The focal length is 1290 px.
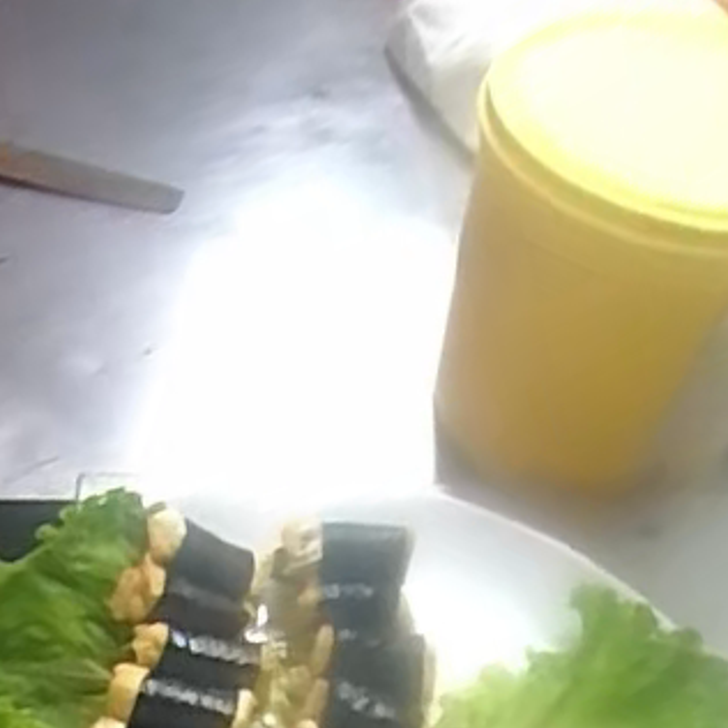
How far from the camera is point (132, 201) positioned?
0.801 metres

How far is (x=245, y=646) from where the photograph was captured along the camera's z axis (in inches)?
20.08

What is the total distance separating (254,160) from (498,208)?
0.938ft

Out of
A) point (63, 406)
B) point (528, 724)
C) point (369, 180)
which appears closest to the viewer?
point (528, 724)

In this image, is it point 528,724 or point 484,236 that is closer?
point 528,724

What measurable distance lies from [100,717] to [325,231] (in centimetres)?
42.7

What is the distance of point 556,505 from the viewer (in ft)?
2.145

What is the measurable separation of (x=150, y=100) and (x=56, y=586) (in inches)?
20.42

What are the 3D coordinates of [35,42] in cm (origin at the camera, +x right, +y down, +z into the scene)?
(-25.5, -24.9, 100.9)

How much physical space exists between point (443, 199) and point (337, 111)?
0.338 feet

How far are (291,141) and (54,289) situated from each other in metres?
0.217

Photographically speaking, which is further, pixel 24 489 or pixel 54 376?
pixel 54 376

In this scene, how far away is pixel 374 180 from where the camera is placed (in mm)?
873

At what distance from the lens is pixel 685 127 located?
2.185ft

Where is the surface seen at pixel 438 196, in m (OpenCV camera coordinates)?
(0.049, -0.110, 0.878)

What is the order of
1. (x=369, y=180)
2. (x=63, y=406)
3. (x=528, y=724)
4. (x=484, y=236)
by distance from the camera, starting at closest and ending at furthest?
1. (x=528, y=724)
2. (x=484, y=236)
3. (x=63, y=406)
4. (x=369, y=180)

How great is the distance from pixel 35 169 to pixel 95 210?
56 millimetres

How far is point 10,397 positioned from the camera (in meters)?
0.684

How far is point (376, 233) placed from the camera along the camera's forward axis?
2.782 ft

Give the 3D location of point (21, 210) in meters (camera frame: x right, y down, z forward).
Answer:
(-0.208, -0.093, 0.784)

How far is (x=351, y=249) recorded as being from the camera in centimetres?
83.8

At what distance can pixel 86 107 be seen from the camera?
0.958 meters

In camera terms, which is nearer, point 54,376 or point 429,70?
point 54,376
